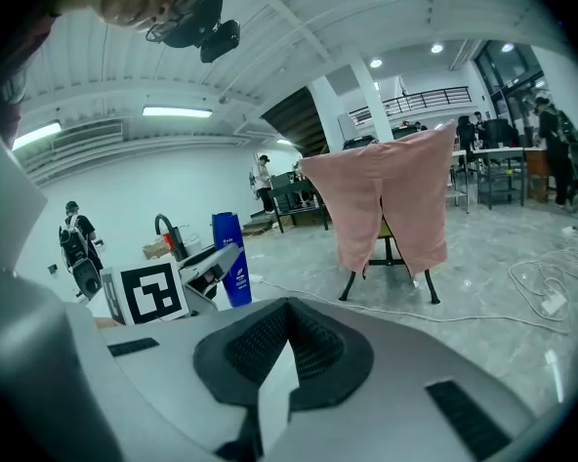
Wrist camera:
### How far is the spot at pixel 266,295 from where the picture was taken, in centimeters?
~121.1 cm

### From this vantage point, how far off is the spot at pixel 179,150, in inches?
~110.3 in

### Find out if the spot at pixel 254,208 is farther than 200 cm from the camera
yes

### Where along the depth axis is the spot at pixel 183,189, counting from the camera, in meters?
~2.951 m

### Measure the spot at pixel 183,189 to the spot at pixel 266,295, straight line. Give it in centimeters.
~325.6 cm

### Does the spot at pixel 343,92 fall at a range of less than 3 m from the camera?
no

